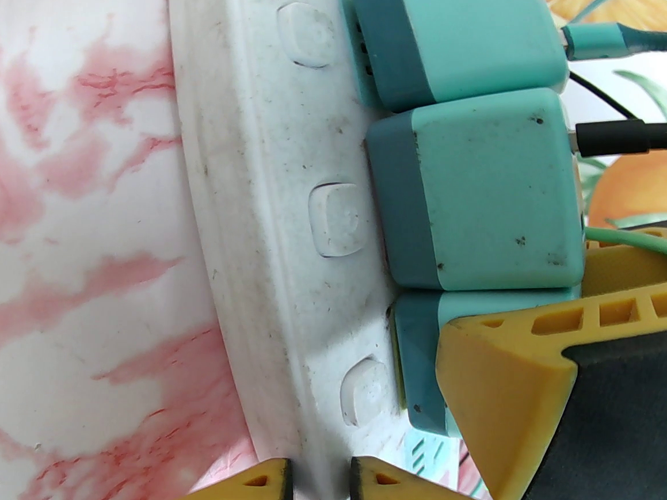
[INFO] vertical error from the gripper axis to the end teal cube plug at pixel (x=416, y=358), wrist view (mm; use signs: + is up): 23
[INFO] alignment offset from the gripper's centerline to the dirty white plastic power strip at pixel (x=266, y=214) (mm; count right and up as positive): (-4, 61)
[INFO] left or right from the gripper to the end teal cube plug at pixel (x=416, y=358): right
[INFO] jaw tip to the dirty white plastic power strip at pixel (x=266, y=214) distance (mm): 62
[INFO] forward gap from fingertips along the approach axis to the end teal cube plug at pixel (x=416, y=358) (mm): 11
